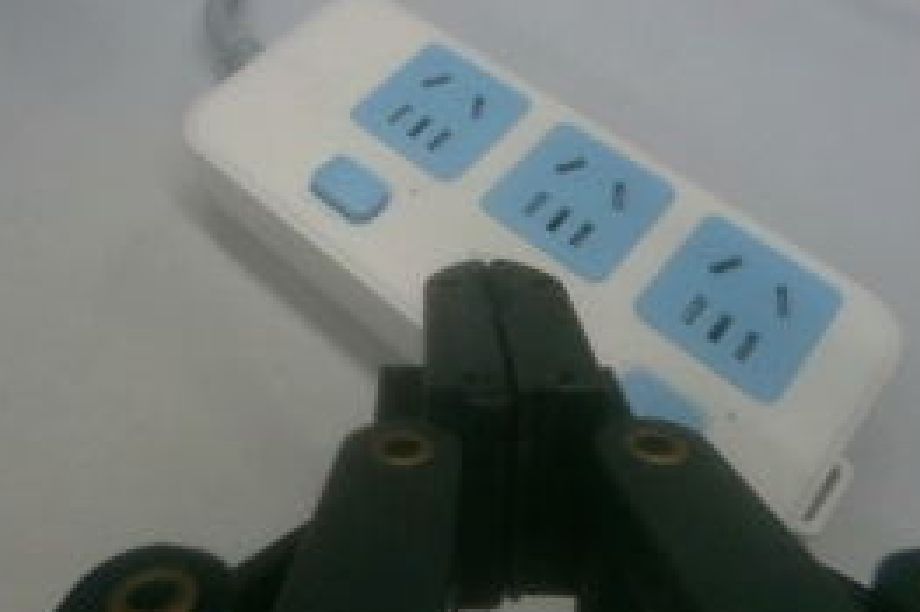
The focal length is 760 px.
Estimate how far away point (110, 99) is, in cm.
23.4
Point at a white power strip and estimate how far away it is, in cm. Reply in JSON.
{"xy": [533, 229], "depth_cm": 17.3}
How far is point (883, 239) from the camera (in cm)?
20.5
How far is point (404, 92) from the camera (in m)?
0.194
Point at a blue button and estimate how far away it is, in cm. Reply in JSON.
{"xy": [351, 187], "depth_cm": 17.8}
